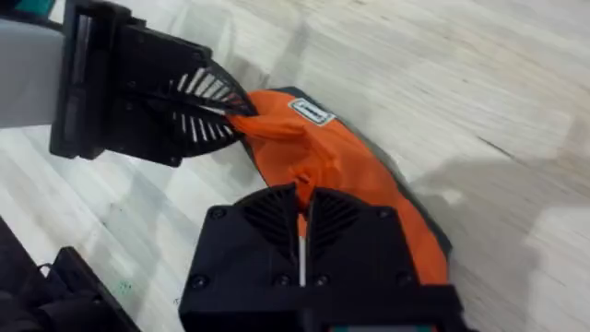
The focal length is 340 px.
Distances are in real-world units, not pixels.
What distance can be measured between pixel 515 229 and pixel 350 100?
17.0cm

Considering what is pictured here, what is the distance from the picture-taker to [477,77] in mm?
274

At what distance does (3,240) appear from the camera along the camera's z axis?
515 mm

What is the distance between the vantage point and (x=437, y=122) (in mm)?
284

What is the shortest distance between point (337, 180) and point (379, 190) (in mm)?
37

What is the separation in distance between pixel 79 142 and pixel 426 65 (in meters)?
0.27

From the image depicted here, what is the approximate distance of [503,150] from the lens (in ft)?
0.86

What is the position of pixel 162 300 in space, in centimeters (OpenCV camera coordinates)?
(-15.8, 16.1, 38.9)

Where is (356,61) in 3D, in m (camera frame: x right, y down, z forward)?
(0.053, -0.093, 0.315)

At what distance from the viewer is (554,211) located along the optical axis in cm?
24.7

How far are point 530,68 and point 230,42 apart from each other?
0.29 meters

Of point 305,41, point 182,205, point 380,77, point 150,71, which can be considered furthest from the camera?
point 182,205

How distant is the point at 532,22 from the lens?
26.1cm

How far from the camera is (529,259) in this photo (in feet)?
0.82

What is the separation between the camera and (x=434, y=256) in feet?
0.75

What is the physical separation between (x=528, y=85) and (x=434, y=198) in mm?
112

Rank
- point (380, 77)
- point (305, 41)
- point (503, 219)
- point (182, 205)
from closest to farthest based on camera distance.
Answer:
1. point (503, 219)
2. point (380, 77)
3. point (305, 41)
4. point (182, 205)

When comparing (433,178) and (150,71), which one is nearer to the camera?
(150,71)

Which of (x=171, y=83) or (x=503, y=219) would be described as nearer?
(x=171, y=83)

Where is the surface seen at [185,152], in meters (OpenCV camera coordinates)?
(-0.084, -0.006, 0.249)

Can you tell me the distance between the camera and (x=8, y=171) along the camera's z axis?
531mm

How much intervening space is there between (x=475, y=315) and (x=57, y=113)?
329mm
